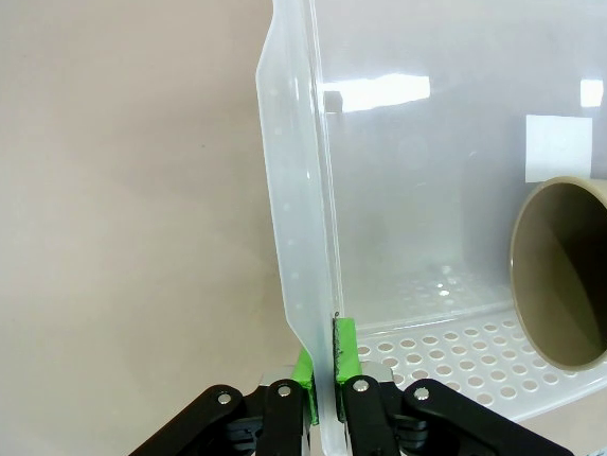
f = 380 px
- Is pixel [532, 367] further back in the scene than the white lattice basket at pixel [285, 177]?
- Yes
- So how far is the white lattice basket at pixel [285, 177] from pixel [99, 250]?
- 16.6 cm
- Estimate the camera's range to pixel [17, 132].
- 19.5 cm
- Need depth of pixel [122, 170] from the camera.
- 19.9 cm
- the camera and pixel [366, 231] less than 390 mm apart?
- Yes
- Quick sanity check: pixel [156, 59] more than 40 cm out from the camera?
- No
